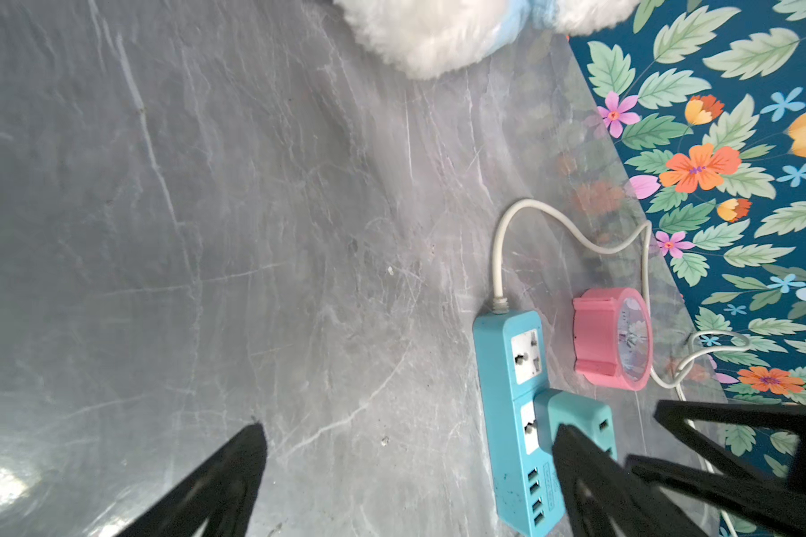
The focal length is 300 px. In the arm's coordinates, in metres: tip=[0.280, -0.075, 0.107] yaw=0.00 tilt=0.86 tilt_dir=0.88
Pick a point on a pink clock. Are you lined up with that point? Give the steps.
Pink clock: pixel (613, 343)
Spot straight below the gripper: (316, 388)
Error right in the image ≈ 0.282 m
Error up in the image ≈ 0.012 m
Image right, in the arm's axes = (cos(yaw), sin(yaw)) = (cos(0.00), sin(0.00)) = (1.000, 0.000)
Image up, in the arm's axes = (-sin(yaw), cos(yaw)) = (0.000, 1.000)
Move = error right * image right + error up * image up = 0.282 * (1.000, 0.000) + 0.012 * (0.000, 1.000) = (0.282, 0.012) m
New position = tip + move = (0.280, -0.075) + (0.282, 0.012) = (0.562, -0.063) m
Distance to move = sqrt(0.282^2 + 0.012^2) = 0.282 m
Lined up (within 0.02 m)? 0.282 >= 0.02, so no
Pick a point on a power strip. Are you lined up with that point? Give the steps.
Power strip: pixel (526, 409)
Spot straight below the gripper: (316, 388)
Error right in the image ≈ 0.152 m
Error up in the image ≈ -0.029 m
Image right, in the arm's axes = (cos(yaw), sin(yaw)) = (cos(0.00), sin(0.00)) = (1.000, 0.000)
Image up, in the arm's axes = (-sin(yaw), cos(yaw)) = (0.000, 1.000)
Move = error right * image right + error up * image up = 0.152 * (1.000, 0.000) + (-0.029) * (0.000, 1.000) = (0.152, -0.029) m
New position = tip + move = (0.280, -0.075) + (0.152, -0.029) = (0.432, -0.104) m
Distance to move = sqrt(0.152^2 + (-0.029)^2) = 0.155 m
Lined up (within 0.02 m)? 0.155 >= 0.02, so no
